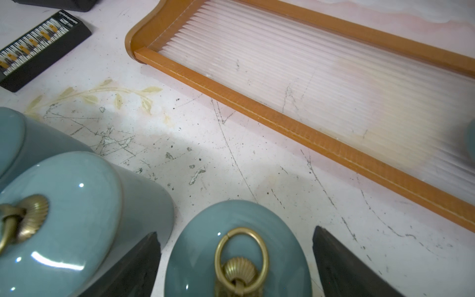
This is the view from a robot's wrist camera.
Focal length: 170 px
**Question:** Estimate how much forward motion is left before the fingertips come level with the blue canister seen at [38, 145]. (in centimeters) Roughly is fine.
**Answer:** About 5 cm

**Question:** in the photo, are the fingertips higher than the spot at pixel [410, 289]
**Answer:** Yes

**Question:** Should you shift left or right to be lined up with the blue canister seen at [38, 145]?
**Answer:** Left

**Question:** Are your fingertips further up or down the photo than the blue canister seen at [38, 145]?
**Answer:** Down

